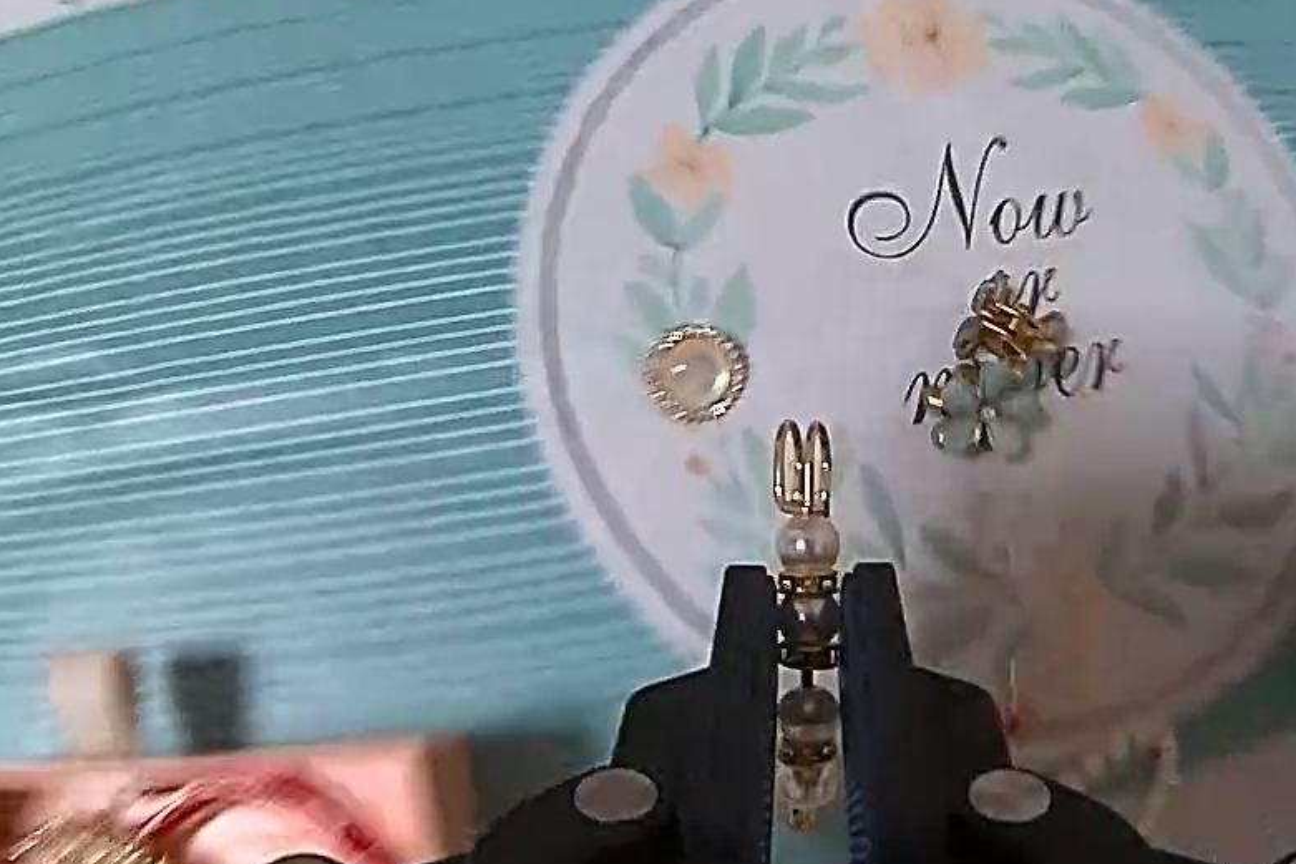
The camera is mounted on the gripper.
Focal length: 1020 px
Fingers open to 1 centimeter. Is the blue flower brooch @ (x=986, y=402) too wide for them? -> Yep.
Is the round pearl brooch @ (x=696, y=372) too big across to fit between gripper fingers set to 0.9 centimeters? -> Yep.
Is the round pearl brooch @ (x=696, y=372) sitting left or right of the blue flower brooch @ (x=986, y=402) in the photo? -> Left.
Which 3D move takes the round pearl brooch @ (x=696, y=372) to the pink jewelry box @ (x=131, y=851), stated as camera left/right, up/down and forward/back distances? -> 10.6 centimeters left; 9.1 centimeters down; 6.2 centimeters back.
So to get the pink jewelry box @ (x=131, y=851) to the blue flower brooch @ (x=986, y=402), are we moving it closer to the camera or farther from the camera? -> Farther.
In image coordinates, must the pink jewelry box @ (x=131, y=851) move up or down to reach the blue flower brooch @ (x=986, y=402)? -> Up.
